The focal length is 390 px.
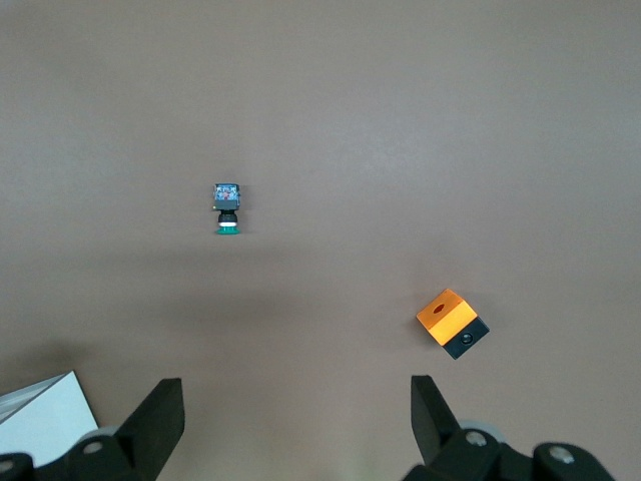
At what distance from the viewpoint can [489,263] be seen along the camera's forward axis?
2.125 ft

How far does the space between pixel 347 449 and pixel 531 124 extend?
63.4 cm

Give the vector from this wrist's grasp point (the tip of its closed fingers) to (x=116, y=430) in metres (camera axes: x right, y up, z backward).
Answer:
(-0.051, 0.003, 0.048)

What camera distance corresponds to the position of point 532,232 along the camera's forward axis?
0.642m

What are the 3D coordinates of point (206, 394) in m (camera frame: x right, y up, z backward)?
(-0.200, -0.263, -0.666)

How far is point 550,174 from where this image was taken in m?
0.629

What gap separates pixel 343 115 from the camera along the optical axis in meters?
0.610

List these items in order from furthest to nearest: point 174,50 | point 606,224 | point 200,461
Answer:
point 200,461, point 606,224, point 174,50

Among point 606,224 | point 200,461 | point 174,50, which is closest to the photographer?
point 174,50

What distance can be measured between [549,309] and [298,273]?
0.434 m

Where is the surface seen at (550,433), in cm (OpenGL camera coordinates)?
(41.1, -34.6, -69.4)

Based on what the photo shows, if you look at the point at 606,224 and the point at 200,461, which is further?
the point at 200,461

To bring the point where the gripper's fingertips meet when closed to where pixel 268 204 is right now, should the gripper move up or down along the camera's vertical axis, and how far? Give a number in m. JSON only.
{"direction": "up", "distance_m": 0.120}

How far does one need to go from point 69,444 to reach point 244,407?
0.268 metres

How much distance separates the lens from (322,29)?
23.27 inches

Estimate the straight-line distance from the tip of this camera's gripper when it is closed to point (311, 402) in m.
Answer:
0.556

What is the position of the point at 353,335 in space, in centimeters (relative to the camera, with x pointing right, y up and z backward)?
(5.1, -15.8, -65.9)

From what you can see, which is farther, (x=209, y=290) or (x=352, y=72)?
(x=209, y=290)

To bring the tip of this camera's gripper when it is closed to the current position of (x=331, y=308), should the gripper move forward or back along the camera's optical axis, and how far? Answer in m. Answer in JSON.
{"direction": "forward", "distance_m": 0.488}

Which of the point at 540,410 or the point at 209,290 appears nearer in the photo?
the point at 209,290

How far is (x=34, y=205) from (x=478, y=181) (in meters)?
0.717

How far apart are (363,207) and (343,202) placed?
34 mm

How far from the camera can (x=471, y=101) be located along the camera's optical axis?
0.611 meters

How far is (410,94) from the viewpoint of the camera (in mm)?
608

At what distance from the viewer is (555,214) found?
2.095 ft

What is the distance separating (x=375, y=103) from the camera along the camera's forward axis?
60.8cm

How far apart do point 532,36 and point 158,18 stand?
0.577 metres
